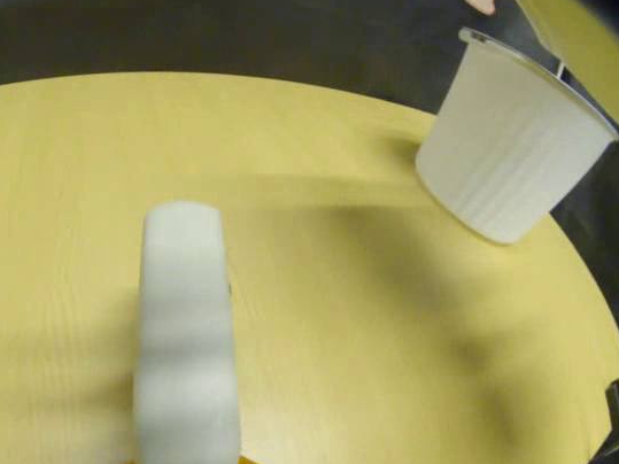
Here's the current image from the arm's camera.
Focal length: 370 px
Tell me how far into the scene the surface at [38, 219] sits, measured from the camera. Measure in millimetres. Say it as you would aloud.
two hundred forty-five millimetres
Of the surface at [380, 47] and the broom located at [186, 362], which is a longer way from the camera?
the surface at [380, 47]
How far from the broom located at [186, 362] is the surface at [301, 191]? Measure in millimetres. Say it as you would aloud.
three hundred six millimetres
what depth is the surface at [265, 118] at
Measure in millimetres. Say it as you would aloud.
four hundred ninety millimetres
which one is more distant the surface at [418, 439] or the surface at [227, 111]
the surface at [227, 111]
